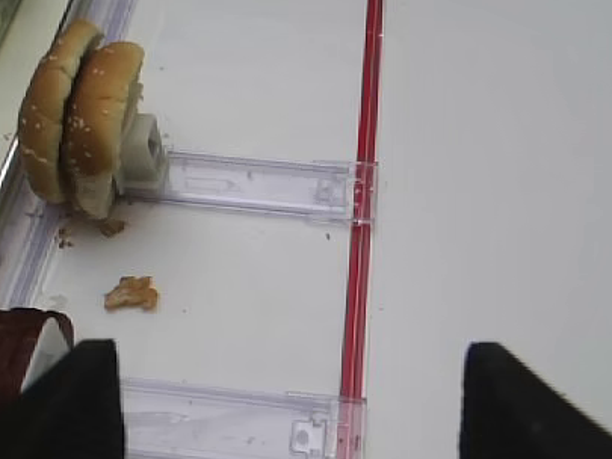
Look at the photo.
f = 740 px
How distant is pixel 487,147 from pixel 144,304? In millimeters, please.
210 millimeters.
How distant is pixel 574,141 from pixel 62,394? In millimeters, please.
384 millimeters.
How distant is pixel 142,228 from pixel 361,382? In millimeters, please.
138 millimeters.
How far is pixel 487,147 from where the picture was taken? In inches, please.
17 inches.
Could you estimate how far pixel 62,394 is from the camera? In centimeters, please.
10 centimeters.
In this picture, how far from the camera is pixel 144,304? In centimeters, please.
36 centimeters.
